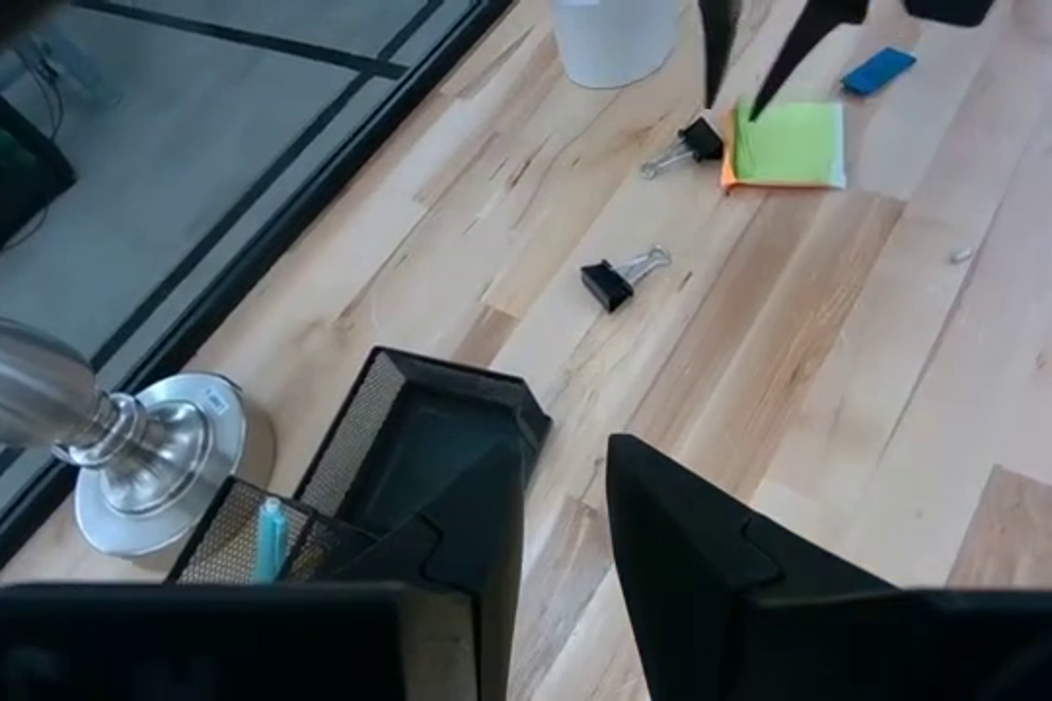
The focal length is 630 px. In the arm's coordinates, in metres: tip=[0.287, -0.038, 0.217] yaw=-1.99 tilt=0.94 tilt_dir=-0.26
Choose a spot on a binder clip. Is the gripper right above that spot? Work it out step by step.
Binder clip: at (620, 277)
Spot straight below the gripper: (644, 656)
Error right in the picture ≈ 0.012 m (measured in the arm's xy plane; from this camera angle, the point appears left of the landing spot)
Error up in the picture ≈ 0.222 m
Picture right, in the arm's axes = (cos(yaw), sin(yaw)) = (cos(-1.99), sin(-1.99)) = (-0.407, -0.913)
Picture up, in the arm's axes = (-sin(yaw), cos(yaw)) = (0.913, -0.407)
Move = error right · picture right + error up · picture up = 0.012 · (-0.407, -0.913) + 0.222 · (0.913, -0.407) = (0.198, -0.101) m
New position = tip + move = (0.287, -0.038) + (0.198, -0.101) = (0.485, -0.139) m
Length of the move = √(0.198² + (-0.101)²) = 0.222 m
Lined up (within 0.02 m)? 0.222 ≥ 0.02, so no
